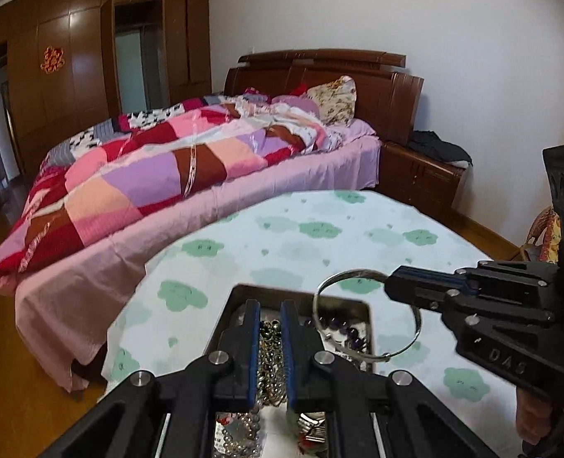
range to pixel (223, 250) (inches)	15
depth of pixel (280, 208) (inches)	19
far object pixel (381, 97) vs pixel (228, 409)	pixel (381, 97)
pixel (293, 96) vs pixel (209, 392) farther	pixel (293, 96)
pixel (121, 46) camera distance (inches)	93
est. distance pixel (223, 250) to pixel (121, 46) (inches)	156
